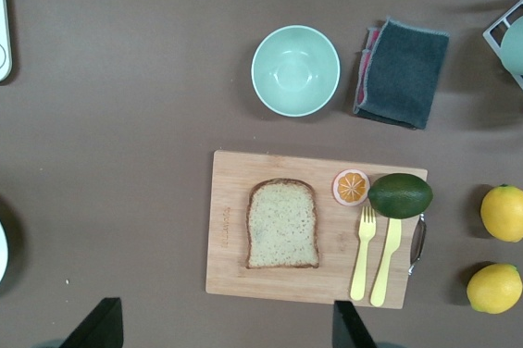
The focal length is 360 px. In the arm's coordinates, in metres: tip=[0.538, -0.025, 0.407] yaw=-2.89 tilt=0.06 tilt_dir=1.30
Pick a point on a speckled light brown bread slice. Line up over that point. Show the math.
Speckled light brown bread slice: at (282, 206)
Spot straight below the gripper: (253, 173)
Error right in the picture ≈ 0.045 m
Error up in the picture ≈ -0.048 m
Picture right, in the arm's axes = (cos(yaw), sin(yaw)) = (cos(-2.89), sin(-2.89)) = (-0.969, -0.249)
Picture up, in the arm's axes = (-sin(yaw), cos(yaw)) = (0.249, -0.969)
Move = error right × picture right + error up × picture up = 0.045 × (-0.969, -0.249) + (-0.048) × (0.249, -0.969) = (-0.056, 0.035) m
New position = tip + move = (0.538, -0.025) + (-0.056, 0.035) = (0.482, 0.010) m
Distance to move = √((-0.056)² + 0.035²) = 0.066 m
Lined up before the move (within 0.02 m)? 0.066 ≥ 0.02, so no
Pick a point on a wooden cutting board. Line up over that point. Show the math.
Wooden cutting board: at (239, 171)
Spot straight below the gripper: (253, 173)
Error right in the picture ≈ -0.022 m
Error up in the picture ≈ 0.004 m
Picture right, in the arm's axes = (cos(yaw), sin(yaw)) = (cos(-2.89), sin(-2.89)) = (-0.969, -0.249)
Picture up, in the arm's axes = (-sin(yaw), cos(yaw)) = (0.249, -0.969)
Move = error right × picture right + error up × picture up = -0.022 × (-0.969, -0.249) + 0.004 × (0.249, -0.969) = (0.022, 0.002) m
New position = tip + move = (0.538, -0.025) + (0.022, 0.002) = (0.560, -0.023) m
Distance to move = √(0.022² + 0.002²) = 0.022 m
Lined up before the move (within 0.02 m)? 0.022 ≥ 0.02, so no
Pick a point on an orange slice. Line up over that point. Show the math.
Orange slice: at (350, 183)
Spot straight below the gripper: (253, 173)
Error right in the picture ≈ 0.150 m
Error up in the picture ≈ -0.016 m
Picture right, in the arm's axes = (cos(yaw), sin(yaw)) = (cos(-2.89), sin(-2.89)) = (-0.969, -0.249)
Picture up, in the arm's axes = (-sin(yaw), cos(yaw)) = (0.249, -0.969)
Move = error right × picture right + error up × picture up = 0.150 × (-0.969, -0.249) + (-0.016) × (0.249, -0.969) = (-0.149, -0.022) m
New position = tip + move = (0.538, -0.025) + (-0.149, -0.022) = (0.389, -0.047) m
Distance to move = √((-0.149)² + (-0.022)²) = 0.151 m
Lined up before the move (within 0.02 m)? 0.151 ≥ 0.02, so no
